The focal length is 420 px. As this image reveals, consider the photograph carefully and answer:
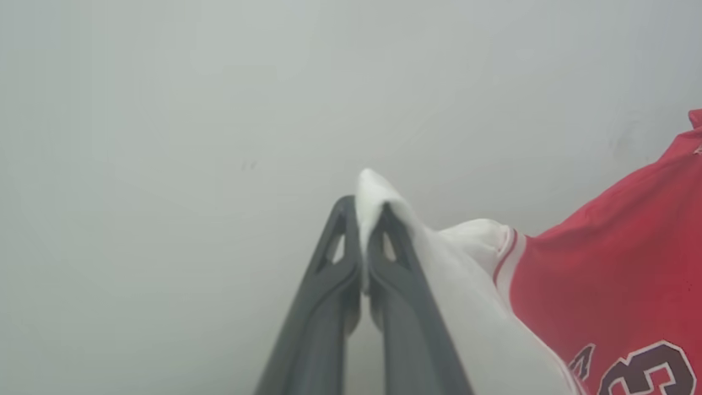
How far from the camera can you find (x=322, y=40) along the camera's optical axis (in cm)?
58.6

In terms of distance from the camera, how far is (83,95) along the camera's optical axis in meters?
0.536

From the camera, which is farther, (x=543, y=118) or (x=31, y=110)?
(x=543, y=118)

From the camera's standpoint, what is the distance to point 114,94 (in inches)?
21.43

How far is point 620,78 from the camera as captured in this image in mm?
734

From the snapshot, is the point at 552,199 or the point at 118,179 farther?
the point at 552,199

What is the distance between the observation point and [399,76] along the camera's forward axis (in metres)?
0.626

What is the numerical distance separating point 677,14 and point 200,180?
0.918 meters

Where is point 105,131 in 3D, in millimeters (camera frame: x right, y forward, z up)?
(-317, 553, 87)

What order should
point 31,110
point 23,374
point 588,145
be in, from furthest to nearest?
1. point 588,145
2. point 23,374
3. point 31,110

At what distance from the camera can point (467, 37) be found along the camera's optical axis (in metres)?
0.636

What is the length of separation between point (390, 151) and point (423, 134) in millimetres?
61

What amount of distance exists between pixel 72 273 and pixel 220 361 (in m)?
0.250

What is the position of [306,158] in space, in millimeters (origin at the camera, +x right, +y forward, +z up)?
(-65, 624, 59)

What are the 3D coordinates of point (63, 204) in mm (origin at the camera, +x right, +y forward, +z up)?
(-375, 565, -9)

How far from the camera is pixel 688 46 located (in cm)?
75.7

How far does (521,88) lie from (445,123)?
15.5cm

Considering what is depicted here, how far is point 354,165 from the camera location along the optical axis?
644 millimetres

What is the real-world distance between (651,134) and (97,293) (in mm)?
1022

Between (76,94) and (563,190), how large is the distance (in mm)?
795

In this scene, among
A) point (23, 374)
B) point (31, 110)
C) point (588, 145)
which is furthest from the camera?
point (588, 145)

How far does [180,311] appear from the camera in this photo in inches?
25.29

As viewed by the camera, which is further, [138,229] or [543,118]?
[543,118]
